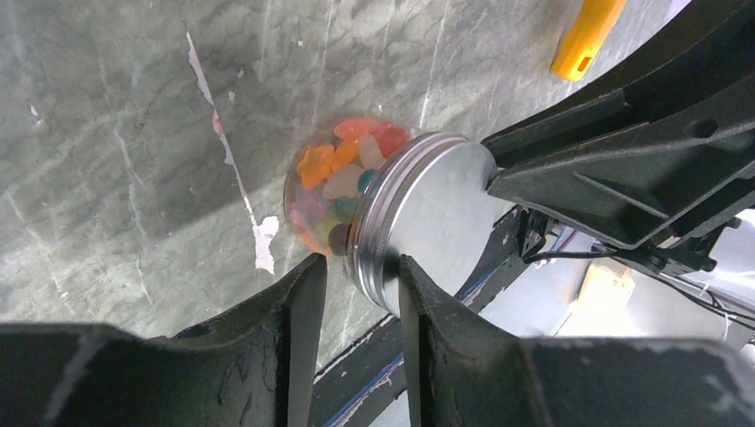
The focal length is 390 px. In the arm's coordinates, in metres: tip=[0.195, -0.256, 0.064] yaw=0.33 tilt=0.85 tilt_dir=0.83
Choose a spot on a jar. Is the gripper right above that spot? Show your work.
Jar: pixel (386, 197)
Going straight down, the gripper lands at: (360, 260)
Offset right in the image ≈ 0.010 m
Offset up in the image ≈ 0.025 m
Image right, in the arm's axes = (cos(yaw), sin(yaw)) = (cos(0.33), sin(0.33)) = (0.946, 0.324)
Image up, in the arm's axes = (-sin(yaw), cos(yaw)) = (-0.324, 0.946)
Move = offset right × image right + offset up × image up = 0.010 × (0.946, 0.324) + 0.025 × (-0.324, 0.946) = (0.001, 0.027) m
New position = tip + move = (0.195, -0.256) + (0.001, 0.027) = (0.196, -0.229) m
Distance to move = √(0.001² + 0.027²) = 0.027 m
Lined up (within 0.02 m)? 0.027 ≥ 0.02, so no
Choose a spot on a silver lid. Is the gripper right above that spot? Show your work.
Silver lid: pixel (428, 209)
Going straight down, the gripper lands at: (360, 260)
Offset right in the image ≈ 0.027 m
Offset up in the image ≈ 0.017 m
Image right, in the arm's axes = (cos(yaw), sin(yaw)) = (cos(0.33), sin(0.33)) = (0.946, 0.324)
Image up, in the arm's axes = (-sin(yaw), cos(yaw)) = (-0.324, 0.946)
Move = offset right × image right + offset up × image up = 0.027 × (0.946, 0.324) + 0.017 × (-0.324, 0.946) = (0.020, 0.025) m
New position = tip + move = (0.195, -0.256) + (0.020, 0.025) = (0.215, -0.231) m
Distance to move = √(0.020² + 0.025²) = 0.032 m
Lined up (within 0.02 m)? 0.032 ≥ 0.02, so no
